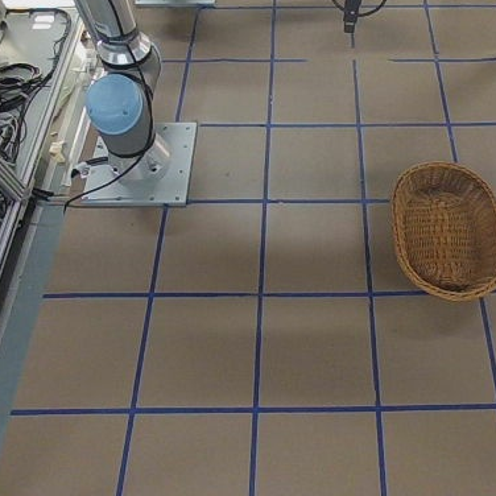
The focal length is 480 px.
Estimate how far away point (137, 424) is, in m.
0.936
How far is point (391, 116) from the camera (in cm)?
131.2
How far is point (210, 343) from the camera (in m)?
1.015
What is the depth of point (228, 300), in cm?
105.8
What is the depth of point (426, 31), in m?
1.488
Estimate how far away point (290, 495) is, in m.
0.873
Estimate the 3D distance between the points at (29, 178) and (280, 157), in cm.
135.6
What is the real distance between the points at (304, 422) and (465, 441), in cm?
30.7
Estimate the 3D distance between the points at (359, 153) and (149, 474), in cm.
85.3
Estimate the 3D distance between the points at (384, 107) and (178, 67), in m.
0.607
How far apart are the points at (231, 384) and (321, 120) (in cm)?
71.4
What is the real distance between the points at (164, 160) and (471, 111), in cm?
82.4
